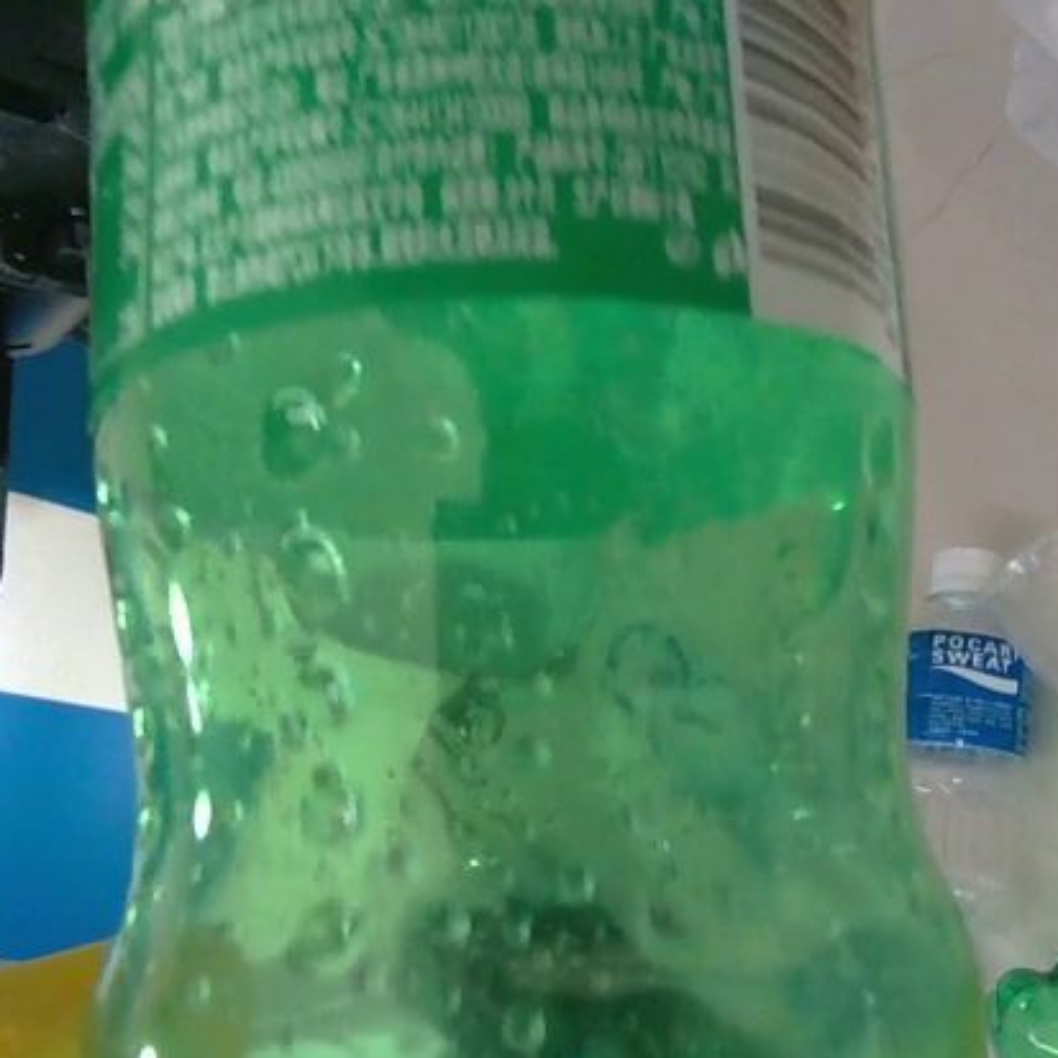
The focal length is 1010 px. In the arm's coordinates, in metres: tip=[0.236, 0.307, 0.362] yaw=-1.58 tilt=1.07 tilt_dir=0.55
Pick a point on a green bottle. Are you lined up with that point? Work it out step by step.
Green bottle: pixel (544, 915)
Going straight down, the gripper lands at: (675, 975)
Offset right in the image ≈ 0.018 m (measured parallel to the ground, though from here the point appears left of the landing spot)
Offset up in the image ≈ 0.003 m
Image right, in the arm's axes = (cos(yaw), sin(yaw)) = (cos(-1.58), sin(-1.58)) = (-0.009, -1.000)
Image up, in the arm's axes = (-sin(yaw), cos(yaw)) = (1.000, -0.009)
Move = offset right × image right + offset up × image up = 0.018 × (-0.009, -1.000) + 0.003 × (1.000, -0.009) = (0.003, -0.018) m
New position = tip + move = (0.236, 0.307) + (0.003, -0.018) = (0.239, 0.289) m
Distance to move = √(0.003² + (-0.018)²) = 0.018 m
Lined up (within 0.02 m)? 0.018 < 0.02, so yes
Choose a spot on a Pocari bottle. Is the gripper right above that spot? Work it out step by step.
Pocari bottle: pixel (964, 672)
Going straight down, the gripper lands at: (675, 975)
Offset right in the image ≈ -0.117 m (measured parallel to the ground, though from here the point appears right of the landing spot)
Offset up in the image ≈ 0.126 m
Image right, in the arm's axes = (cos(yaw), sin(yaw)) = (cos(-1.58), sin(-1.58)) = (-0.009, -1.000)
Image up, in the arm's axes = (-sin(yaw), cos(yaw)) = (1.000, -0.009)
Move = offset right × image right + offset up × image up = -0.117 × (-0.009, -1.000) + 0.126 × (1.000, -0.009) = (0.127, 0.116) m
New position = tip + move = (0.236, 0.307) + (0.127, 0.116) = (0.363, 0.423) m
Distance to move = √(0.127² + 0.116²) = 0.172 m
Lined up (within 0.02 m)? 0.172 ≥ 0.02, so no
